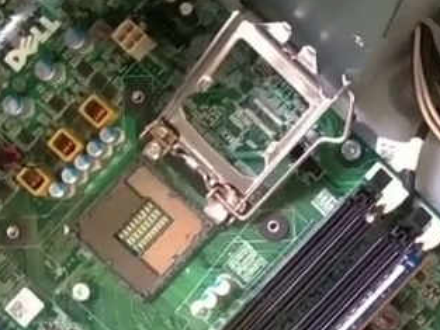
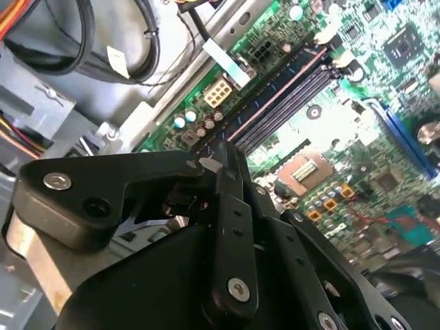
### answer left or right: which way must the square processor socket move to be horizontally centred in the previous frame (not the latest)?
right

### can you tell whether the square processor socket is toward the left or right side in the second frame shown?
right

